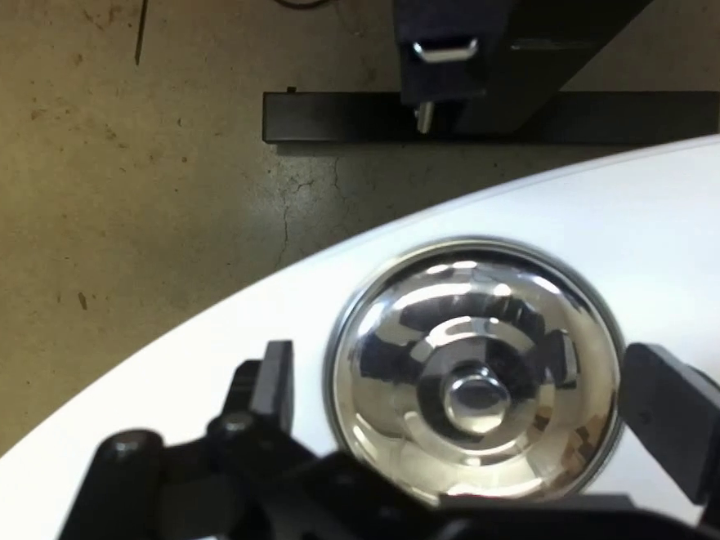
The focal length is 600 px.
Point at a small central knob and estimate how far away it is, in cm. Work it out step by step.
Pixel: (477, 399)
Edge pixels: (452, 374), (497, 427)
Size in the image = √((497 − 452)² + (427 − 374)²) = 70 px
Real size ≈ 2.1 cm
Distance from the camera = focal length × real size / size in the image = 600 × 2.1 / 70 = 18.0 cm
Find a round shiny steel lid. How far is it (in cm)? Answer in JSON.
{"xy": [474, 358], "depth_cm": 17.9}
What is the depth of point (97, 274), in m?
0.984
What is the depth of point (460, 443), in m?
0.182
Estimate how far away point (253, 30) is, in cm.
93.1
